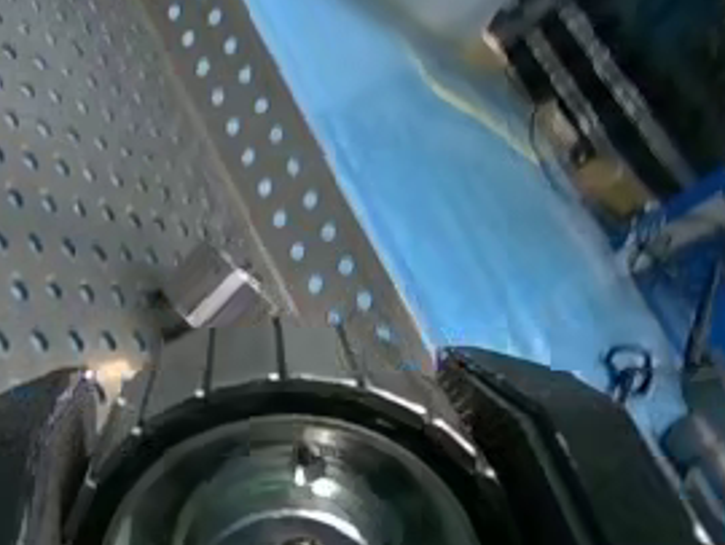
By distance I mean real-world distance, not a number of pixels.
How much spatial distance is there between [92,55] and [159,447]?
12.64 inches

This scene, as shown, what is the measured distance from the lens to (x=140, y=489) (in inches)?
3.08

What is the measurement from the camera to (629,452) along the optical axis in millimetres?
79

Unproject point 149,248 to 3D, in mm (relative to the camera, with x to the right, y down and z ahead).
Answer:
(-69, -8, 337)

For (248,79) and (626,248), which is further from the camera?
(626,248)

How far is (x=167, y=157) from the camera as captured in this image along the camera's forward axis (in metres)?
0.384

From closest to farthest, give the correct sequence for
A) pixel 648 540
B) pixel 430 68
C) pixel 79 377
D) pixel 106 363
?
pixel 648 540
pixel 79 377
pixel 106 363
pixel 430 68

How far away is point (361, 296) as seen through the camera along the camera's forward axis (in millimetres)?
403

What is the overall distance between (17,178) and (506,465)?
23.6 centimetres

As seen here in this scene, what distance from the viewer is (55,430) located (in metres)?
0.081

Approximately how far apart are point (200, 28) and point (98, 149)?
110 millimetres

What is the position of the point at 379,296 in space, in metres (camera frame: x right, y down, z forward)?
(0.005, 0.009, 0.401)

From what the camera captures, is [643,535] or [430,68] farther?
[430,68]

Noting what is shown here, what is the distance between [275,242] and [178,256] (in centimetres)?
6.8

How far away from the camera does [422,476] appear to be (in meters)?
0.080

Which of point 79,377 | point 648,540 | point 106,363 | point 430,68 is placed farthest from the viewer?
point 430,68

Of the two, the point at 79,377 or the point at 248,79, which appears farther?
the point at 248,79

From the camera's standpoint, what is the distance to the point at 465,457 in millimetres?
80

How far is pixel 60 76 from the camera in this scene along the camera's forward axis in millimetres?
343

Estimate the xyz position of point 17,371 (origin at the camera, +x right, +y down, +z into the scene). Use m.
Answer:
(-0.083, 0.025, 0.247)

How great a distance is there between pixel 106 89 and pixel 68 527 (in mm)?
311

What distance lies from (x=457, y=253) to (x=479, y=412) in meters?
0.601

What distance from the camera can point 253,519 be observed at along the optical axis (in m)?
0.077
